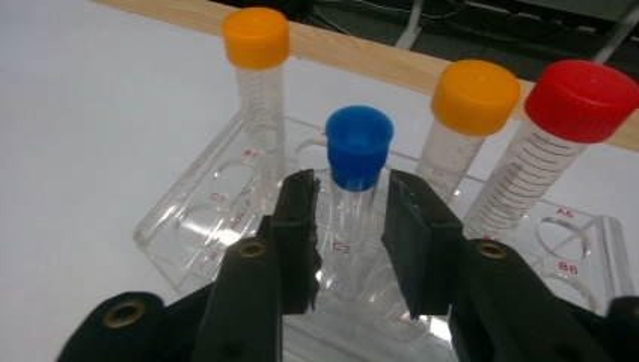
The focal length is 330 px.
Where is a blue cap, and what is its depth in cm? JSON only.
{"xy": [357, 124], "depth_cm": 6.7}
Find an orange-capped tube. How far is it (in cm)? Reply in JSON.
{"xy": [475, 95], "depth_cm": 8.4}
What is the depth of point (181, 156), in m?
0.225
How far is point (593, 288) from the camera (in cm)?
10.4
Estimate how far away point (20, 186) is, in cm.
20.3
